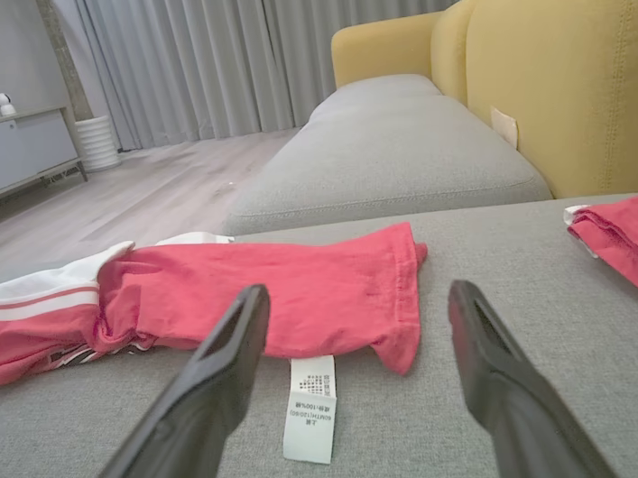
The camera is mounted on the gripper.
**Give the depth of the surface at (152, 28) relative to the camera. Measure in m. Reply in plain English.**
The distance from the camera to the surface at (152, 28) is 3.840 m.

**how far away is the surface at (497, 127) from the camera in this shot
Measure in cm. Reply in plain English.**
In this image, the depth of the surface at (497, 127) is roughly 109.1 cm.

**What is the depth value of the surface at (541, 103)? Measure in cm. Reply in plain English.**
The surface at (541, 103) is at a depth of 76.7 cm.

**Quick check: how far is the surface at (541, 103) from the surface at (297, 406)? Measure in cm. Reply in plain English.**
The surface at (541, 103) and the surface at (297, 406) are 74.7 cm apart.

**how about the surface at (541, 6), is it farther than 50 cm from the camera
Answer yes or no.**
yes

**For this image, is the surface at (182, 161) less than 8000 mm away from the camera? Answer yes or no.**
yes

